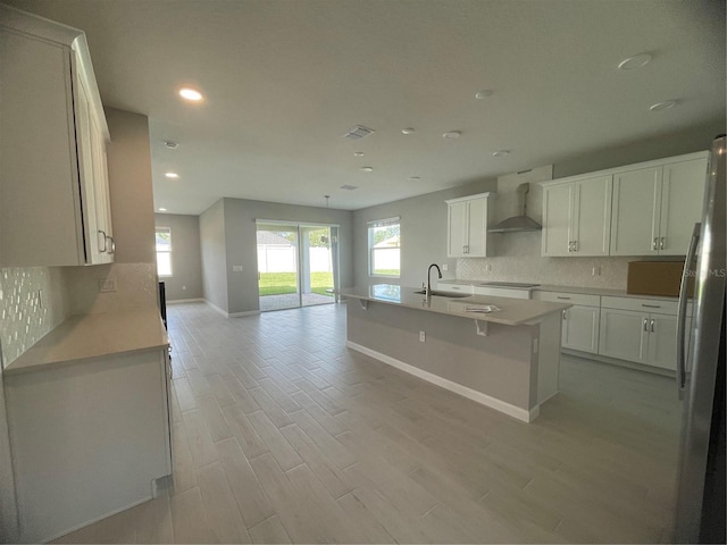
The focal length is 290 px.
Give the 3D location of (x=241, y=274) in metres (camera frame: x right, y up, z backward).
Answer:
(-2.83, -0.04, -6.71)

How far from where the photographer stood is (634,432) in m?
2.23

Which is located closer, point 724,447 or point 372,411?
point 724,447

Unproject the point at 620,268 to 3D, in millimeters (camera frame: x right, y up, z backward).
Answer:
(3376, 52, -3807)

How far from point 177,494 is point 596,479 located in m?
2.52

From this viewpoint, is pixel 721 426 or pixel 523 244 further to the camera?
pixel 523 244

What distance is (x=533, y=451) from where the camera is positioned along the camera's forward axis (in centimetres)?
202

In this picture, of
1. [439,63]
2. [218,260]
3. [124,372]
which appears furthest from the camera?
[218,260]

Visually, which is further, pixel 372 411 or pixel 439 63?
pixel 372 411

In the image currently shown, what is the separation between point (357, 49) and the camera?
72.1 inches

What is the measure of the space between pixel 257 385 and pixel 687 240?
16.1 ft

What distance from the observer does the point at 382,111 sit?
8.64ft

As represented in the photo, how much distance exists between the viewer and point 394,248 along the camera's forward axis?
736 centimetres

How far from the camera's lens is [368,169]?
448 centimetres

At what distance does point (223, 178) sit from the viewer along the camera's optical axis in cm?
488

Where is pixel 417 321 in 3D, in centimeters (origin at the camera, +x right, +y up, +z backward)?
(61, -56, -329)

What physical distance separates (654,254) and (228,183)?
20.4 ft

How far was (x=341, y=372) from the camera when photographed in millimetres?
3381

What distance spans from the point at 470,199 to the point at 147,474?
522 centimetres

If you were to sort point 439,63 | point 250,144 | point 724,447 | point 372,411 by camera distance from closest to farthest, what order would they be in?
1. point 724,447
2. point 439,63
3. point 372,411
4. point 250,144

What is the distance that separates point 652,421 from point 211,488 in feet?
10.9

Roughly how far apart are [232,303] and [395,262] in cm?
399

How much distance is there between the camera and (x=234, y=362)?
3.78 m
